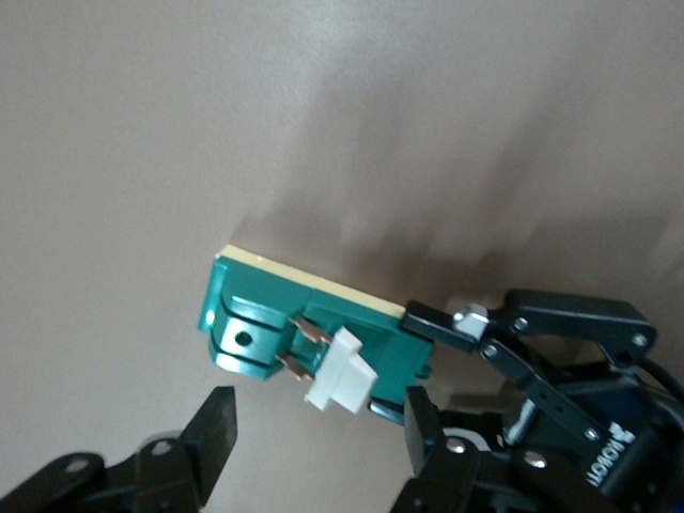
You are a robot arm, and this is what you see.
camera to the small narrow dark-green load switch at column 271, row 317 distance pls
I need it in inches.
Around 7.3 in.
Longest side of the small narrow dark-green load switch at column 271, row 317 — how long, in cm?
Around 11.9 cm.
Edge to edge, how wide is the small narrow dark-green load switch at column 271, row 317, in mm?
Around 50 mm.
